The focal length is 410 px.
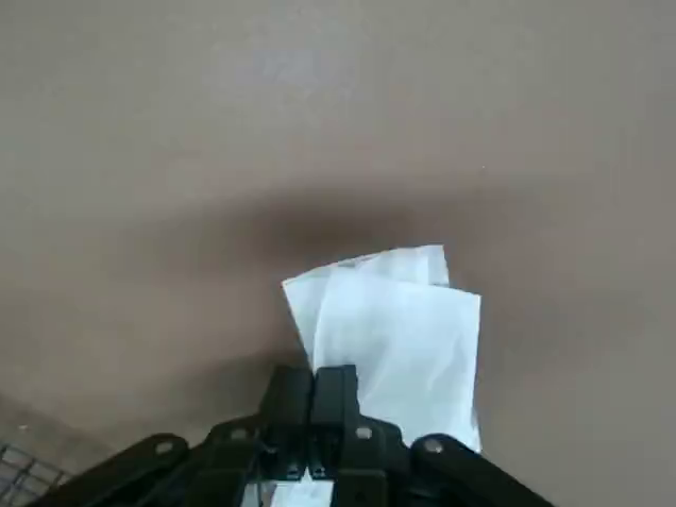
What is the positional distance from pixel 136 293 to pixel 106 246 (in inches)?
0.94

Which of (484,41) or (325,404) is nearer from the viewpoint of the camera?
(325,404)

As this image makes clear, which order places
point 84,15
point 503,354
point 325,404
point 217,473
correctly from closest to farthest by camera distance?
point 217,473 < point 325,404 < point 84,15 < point 503,354

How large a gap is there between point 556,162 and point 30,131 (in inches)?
8.28

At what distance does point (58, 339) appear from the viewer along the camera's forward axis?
0.610 feet

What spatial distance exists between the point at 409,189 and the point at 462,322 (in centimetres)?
6.1

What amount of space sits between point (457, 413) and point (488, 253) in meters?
0.070

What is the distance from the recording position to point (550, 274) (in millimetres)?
177

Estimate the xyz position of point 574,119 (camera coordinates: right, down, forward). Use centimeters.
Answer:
(9.3, -5.3, 16.1)

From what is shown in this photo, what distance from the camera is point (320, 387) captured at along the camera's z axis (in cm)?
13.0

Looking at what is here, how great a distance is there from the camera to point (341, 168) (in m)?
0.166

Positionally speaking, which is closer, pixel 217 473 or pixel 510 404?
pixel 217 473

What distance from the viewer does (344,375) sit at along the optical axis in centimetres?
13.8

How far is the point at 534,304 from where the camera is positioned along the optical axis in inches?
7.12

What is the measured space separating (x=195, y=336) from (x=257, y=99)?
10.6 centimetres

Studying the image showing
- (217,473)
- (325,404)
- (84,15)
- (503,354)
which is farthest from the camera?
(503,354)

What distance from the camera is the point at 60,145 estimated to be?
0.164 meters

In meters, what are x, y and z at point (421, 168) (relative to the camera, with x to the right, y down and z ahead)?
(0.034, -0.034, 0.166)

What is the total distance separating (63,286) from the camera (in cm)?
17.9

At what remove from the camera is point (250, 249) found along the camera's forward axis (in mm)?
175

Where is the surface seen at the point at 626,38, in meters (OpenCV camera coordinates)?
(0.108, -0.081, 0.153)

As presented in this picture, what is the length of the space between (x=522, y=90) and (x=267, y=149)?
0.102 meters

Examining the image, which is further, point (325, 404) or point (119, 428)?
point (119, 428)
